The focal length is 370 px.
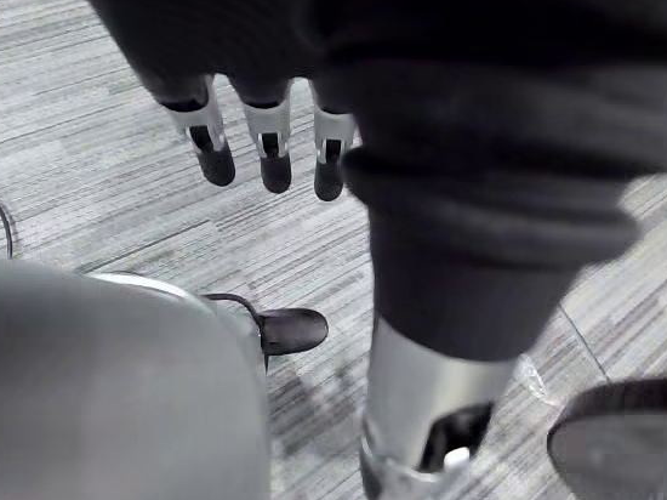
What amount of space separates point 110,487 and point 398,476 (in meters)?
0.090

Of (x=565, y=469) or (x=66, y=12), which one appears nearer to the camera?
(x=565, y=469)

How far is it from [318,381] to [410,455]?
479 millimetres

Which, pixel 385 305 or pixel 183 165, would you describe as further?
pixel 183 165

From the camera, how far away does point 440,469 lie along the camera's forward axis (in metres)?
0.091

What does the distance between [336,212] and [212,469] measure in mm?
496

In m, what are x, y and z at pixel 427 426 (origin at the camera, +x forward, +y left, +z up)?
(0.078, -0.020, -0.037)

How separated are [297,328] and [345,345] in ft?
0.270

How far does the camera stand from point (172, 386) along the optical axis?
142 mm

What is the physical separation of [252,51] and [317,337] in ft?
1.657

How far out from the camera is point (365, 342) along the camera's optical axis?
1.875 ft

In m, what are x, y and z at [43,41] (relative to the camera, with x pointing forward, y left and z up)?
(0.580, 0.468, 0.335)

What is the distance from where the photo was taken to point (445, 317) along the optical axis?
0.199 ft

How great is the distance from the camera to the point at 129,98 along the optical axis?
1.932 ft

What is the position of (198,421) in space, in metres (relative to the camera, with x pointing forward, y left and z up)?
(0.148, 0.055, -0.070)

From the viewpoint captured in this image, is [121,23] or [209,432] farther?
[209,432]

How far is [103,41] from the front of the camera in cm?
60.4

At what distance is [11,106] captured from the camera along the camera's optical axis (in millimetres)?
545

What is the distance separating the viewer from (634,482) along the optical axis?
0.175 meters

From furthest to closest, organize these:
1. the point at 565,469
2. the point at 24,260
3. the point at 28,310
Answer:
1. the point at 24,260
2. the point at 565,469
3. the point at 28,310

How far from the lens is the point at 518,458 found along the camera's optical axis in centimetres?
58.0

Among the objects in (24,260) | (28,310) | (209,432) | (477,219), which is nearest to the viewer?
(477,219)

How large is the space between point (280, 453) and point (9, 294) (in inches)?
18.52
